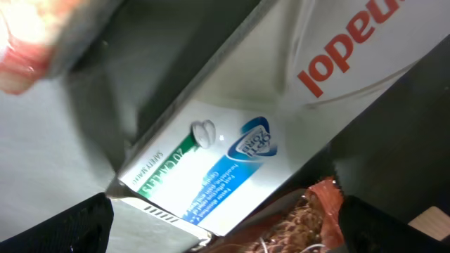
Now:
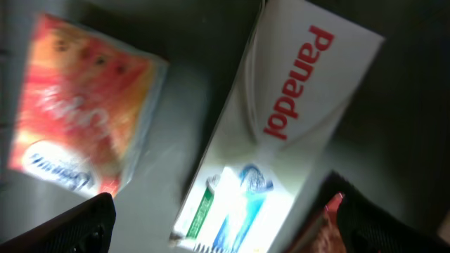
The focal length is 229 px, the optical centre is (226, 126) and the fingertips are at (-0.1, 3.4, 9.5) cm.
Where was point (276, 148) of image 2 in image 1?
[303, 105]
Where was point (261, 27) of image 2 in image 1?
out of view
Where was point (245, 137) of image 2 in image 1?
[270, 78]
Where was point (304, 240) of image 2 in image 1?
[261, 214]
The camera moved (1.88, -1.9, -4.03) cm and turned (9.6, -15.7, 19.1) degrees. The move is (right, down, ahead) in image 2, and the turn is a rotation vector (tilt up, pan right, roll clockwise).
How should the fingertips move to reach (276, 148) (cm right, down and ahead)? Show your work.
Match in image 1: (303, 105)
Lens distortion: small
Without the rotation = (303, 105) rotated by (-9.6, 15.7, -19.1) degrees = (373, 104)
Disparity in x = 373 - 276 = 97 px
Pixels from centre = 373 - 226 = 147 px
Depth = (focal length · move right - pixels from centre · move ahead) / disparity = (229 · 1.88 - 147 · (-4.03)) / 97 = (430.52 - (-592.41)) / 97 = 1022.93 / 97 = 10.5 cm
Right of the camera = (x - centre x) · depth / focal length = (276 - 226) · 10.5 / 229 = 2.3 cm
Down from the camera = (y - centre y) · depth / focal length = (148 - 126) · 10.5 / 229 = 1.0 cm
Offset = (right, down, depth) - fingertips = (2.3, 1.0, 10.5) - (-0.1, 3.4, 9.5) = (2.4, -2.4, 1.0) cm
Would the fingertips close on that exact spot? no
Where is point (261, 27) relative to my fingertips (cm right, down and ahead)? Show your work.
Match in image 1: out of view, so can't triangulate
Estimated depth ≈ 10.1 cm
Right of the camera = (x - centre x) · depth / focal length = (261 - 226) · 10.1 / 229 = 1.5 cm
Down from the camera = (y - centre y) · depth / focal length = (27 - 126) · 10.1 / 229 = -4.4 cm
Offset = (right, down, depth) - fingertips = (1.5, -4.4, 10.1) - (-0.1, 3.4, 9.5) = (1.6, -7.8, 0.6) cm
Would the fingertips close on that exact spot? no
